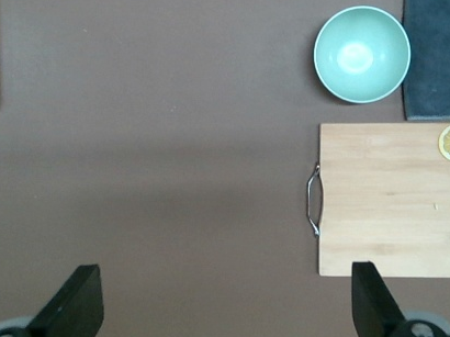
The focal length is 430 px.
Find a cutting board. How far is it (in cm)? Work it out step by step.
Location: (396, 202)
Edges: (427, 276), (430, 123)
Apparent span = √((430 - 427)² + (276 - 123)²) = 153 px
Real span ≈ 23.6 cm
Depth = focal length · real span / apparent span = 430 · 23.6 / 153 = 66.3 cm
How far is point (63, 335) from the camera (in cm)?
11.8
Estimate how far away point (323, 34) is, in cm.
60.0
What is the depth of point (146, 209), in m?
0.669
